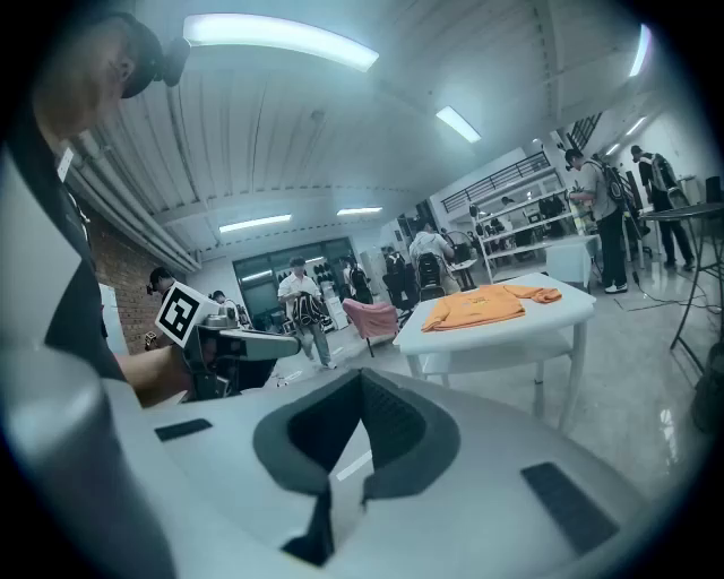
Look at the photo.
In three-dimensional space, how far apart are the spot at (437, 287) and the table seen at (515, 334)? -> 1.46 m
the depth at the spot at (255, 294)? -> 3.91 m
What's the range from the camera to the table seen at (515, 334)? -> 0.43 m
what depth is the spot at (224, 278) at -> 3.44 m
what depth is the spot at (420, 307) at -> 1.08 m
